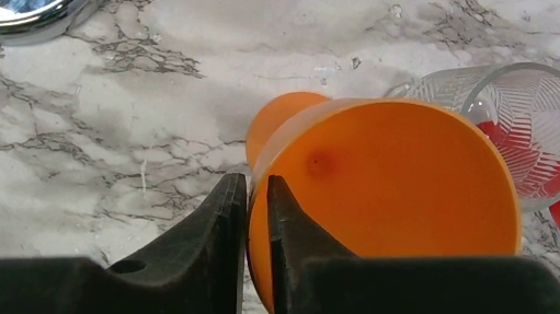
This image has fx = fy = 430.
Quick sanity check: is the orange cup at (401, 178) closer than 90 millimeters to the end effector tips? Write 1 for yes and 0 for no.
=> 1
